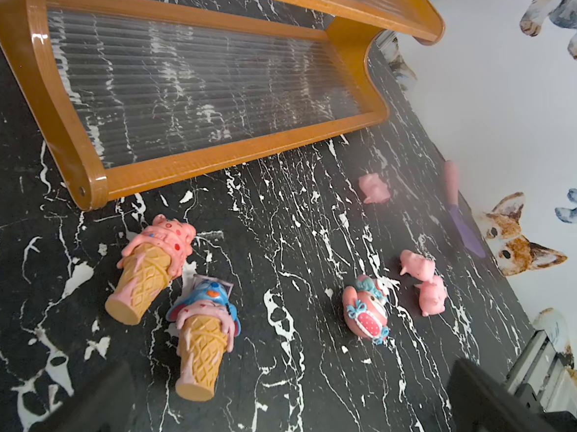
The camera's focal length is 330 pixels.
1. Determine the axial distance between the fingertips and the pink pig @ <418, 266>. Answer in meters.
About 0.270 meters.
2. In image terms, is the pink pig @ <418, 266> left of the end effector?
No.
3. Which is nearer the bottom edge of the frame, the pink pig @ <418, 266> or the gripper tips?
The gripper tips.
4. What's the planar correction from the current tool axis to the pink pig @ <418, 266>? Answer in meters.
0.160 meters right / 0.180 meters down.
